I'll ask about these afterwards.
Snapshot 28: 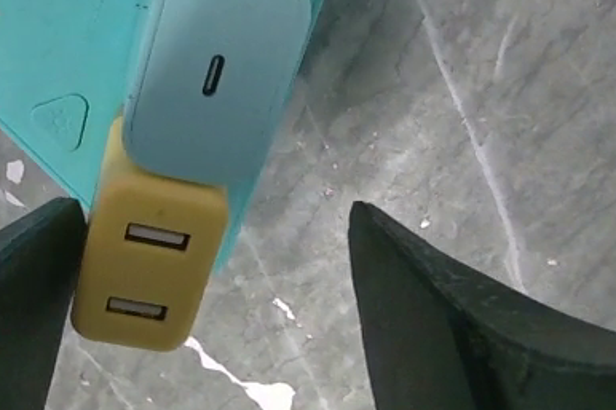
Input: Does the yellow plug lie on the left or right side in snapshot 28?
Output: Left
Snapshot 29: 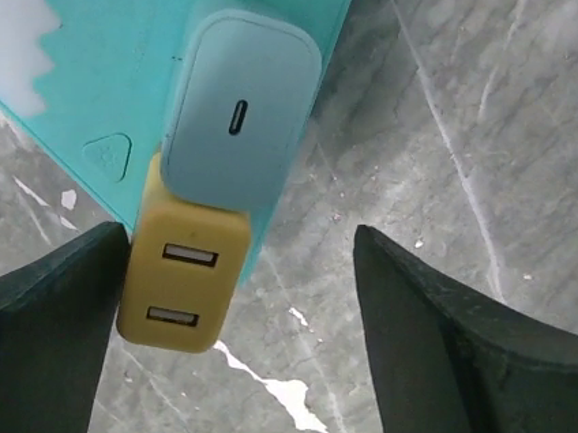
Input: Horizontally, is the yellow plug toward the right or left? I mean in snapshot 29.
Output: Left
